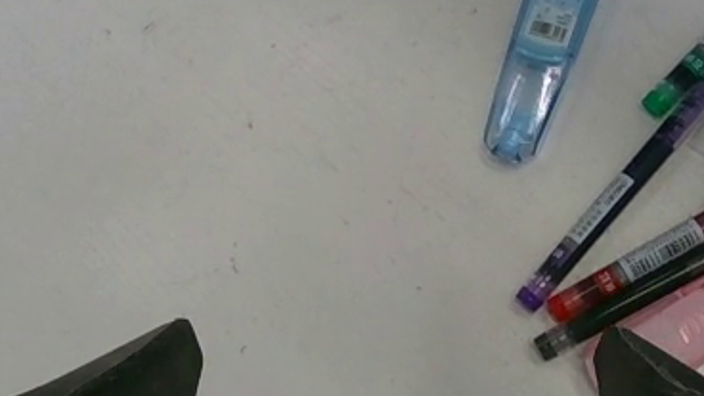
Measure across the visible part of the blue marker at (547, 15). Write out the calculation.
Physical size: about 2.5 cm
Opposite edges: (520, 7), (585, 28)
Apparent size = sqrt((585 - 520)^2 + (28 - 7)^2) = 68 px
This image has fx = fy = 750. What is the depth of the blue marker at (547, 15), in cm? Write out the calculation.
Depth = focal length * physical size / apparent size = 750 * 2.5 / 68 = 27.6 cm
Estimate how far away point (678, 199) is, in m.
0.267
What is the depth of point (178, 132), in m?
0.307
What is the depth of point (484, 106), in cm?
28.5
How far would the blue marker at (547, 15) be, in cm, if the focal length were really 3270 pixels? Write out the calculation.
Depth = focal length * physical size / apparent size = 3270 * 2.5 / 68 = 120.2 cm
